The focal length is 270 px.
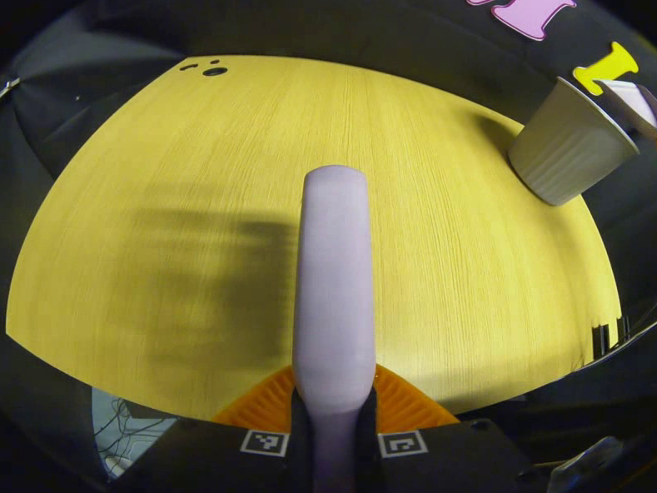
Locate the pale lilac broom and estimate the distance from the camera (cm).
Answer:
(334,274), 11.5 cm

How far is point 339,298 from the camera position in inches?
4.33

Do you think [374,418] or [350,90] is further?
[350,90]

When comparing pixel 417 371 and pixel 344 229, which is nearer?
pixel 344 229

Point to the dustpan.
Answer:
[634,104]

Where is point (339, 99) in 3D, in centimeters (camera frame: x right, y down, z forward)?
(1.4, -22.8, 31.3)

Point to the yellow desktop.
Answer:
(198, 216)

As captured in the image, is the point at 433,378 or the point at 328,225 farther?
the point at 433,378

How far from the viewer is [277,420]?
8.0 centimetres

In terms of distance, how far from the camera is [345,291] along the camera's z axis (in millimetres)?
112

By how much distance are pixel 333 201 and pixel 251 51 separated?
455 mm

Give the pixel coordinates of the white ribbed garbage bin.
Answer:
(569, 154)

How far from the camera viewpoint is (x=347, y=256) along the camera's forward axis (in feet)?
0.392

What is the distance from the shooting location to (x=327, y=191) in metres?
0.136

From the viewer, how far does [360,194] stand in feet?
0.455

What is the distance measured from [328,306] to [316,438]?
6.8cm

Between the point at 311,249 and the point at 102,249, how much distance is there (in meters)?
0.200

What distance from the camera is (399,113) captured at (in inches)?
12.87

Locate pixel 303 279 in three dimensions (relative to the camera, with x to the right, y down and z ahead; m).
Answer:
(-0.011, 0.017, 0.118)

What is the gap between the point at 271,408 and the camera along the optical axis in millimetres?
88

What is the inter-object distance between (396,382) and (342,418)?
0.109 ft
